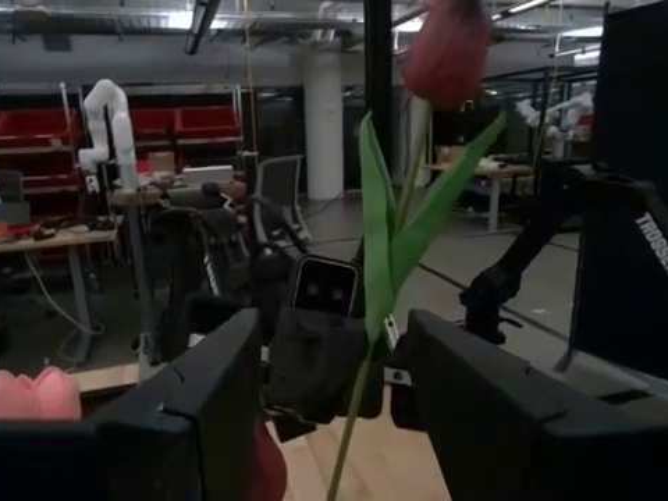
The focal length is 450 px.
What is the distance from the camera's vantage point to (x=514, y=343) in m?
2.839

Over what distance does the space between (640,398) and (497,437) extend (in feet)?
8.980

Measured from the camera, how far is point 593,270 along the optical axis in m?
2.447

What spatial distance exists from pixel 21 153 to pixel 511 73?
5282 mm

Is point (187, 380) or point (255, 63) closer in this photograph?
point (187, 380)

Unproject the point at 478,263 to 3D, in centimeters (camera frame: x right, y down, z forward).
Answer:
(134.5, 12.5, 436.0)

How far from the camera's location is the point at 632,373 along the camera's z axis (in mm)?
2398

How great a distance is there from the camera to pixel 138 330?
291.6cm

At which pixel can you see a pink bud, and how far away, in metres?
[448, 50], 0.192 metres

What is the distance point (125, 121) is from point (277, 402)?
246.2 centimetres

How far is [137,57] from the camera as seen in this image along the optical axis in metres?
4.751

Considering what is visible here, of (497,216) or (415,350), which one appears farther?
(497,216)

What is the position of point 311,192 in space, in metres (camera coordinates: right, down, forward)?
(-0.309, -0.740, 5.793)

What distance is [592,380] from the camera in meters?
2.418

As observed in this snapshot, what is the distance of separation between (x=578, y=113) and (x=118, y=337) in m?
4.870

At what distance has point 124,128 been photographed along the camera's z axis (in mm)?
2326

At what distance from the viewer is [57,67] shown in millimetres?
4419

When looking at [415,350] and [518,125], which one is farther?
[518,125]
